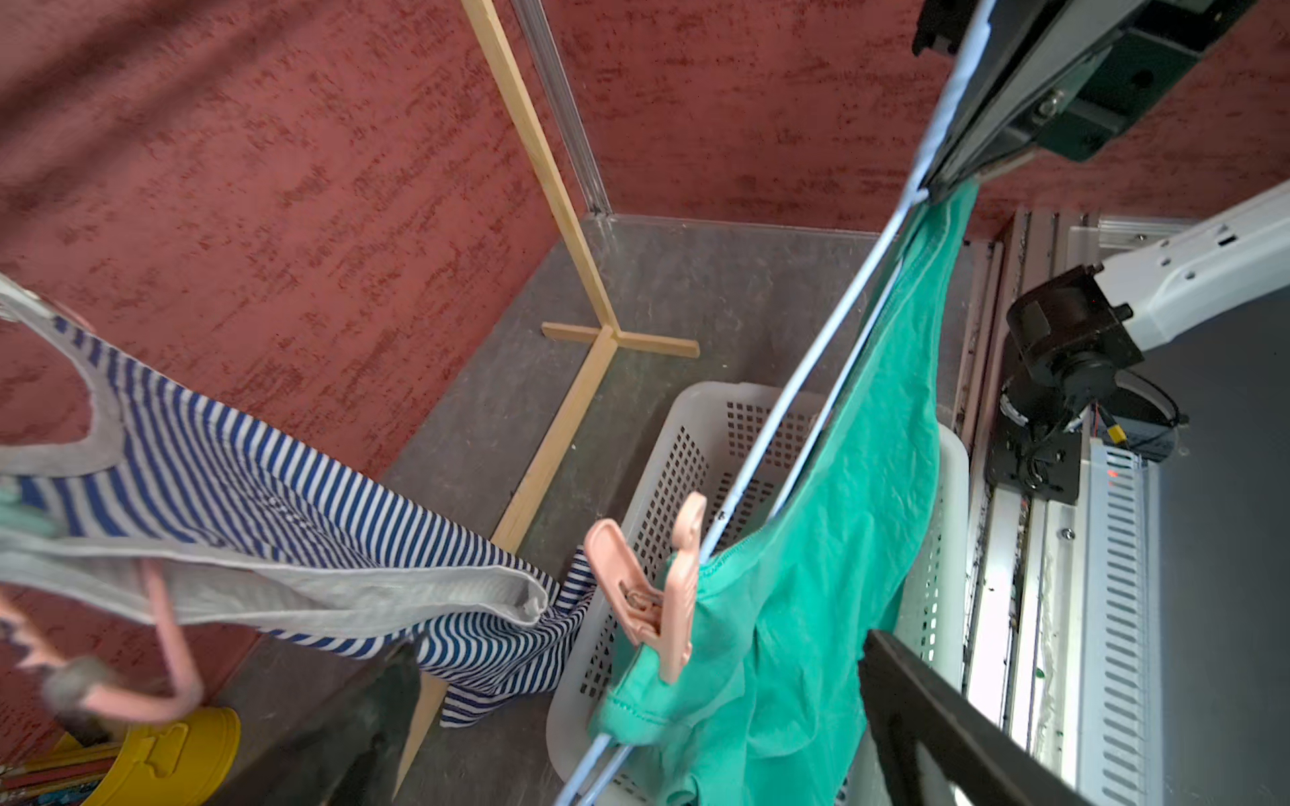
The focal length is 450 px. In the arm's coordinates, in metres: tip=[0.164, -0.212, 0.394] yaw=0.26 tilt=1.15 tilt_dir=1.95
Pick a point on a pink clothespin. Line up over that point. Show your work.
Pink clothespin: pixel (656, 614)
Where the gripper would land: (743, 734)
Error right in the picture ~ -0.005 m
Error up in the picture ~ 0.016 m
Picture right, in the arm's axes = (cos(yaw), sin(yaw)) = (cos(0.26), sin(0.26)) = (0.966, 0.257)
Picture up, in the arm's axes = (-sin(yaw), cos(yaw)) = (-0.257, 0.966)
Move = error right * picture right + error up * picture up = -0.005 * (0.966, 0.257) + 0.016 * (-0.257, 0.966) = (-0.009, 0.014) m
New position = tip + move = (0.164, -0.212) + (-0.009, 0.014) = (0.155, -0.198) m
Length of the move = sqrt((-0.009)**2 + 0.014**2) = 0.017 m
Lined up before moving (within 0.02 m)? 0.017 < 0.02, so yes
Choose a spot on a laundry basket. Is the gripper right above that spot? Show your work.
Laundry basket: pixel (719, 412)
Where the gripper would land: (743, 734)
Error right in the picture ~ 0.007 m, ignoring height (the point only appears left of the landing spot because of the viewpoint)
Error up in the picture ~ 0.274 m
Picture right, in the arm's axes = (cos(yaw), sin(yaw)) = (cos(0.26), sin(0.26)) = (0.966, 0.257)
Picture up, in the arm's axes = (-sin(yaw), cos(yaw)) = (-0.257, 0.966)
Move = error right * picture right + error up * picture up = 0.007 * (0.966, 0.257) + 0.274 * (-0.257, 0.966) = (-0.064, 0.266) m
New position = tip + move = (0.164, -0.212) + (-0.064, 0.266) = (0.100, 0.054) m
Length of the move = sqrt((-0.064)**2 + 0.266**2) = 0.274 m
Lined up (within 0.02 m)? 0.274 >= 0.02, so no
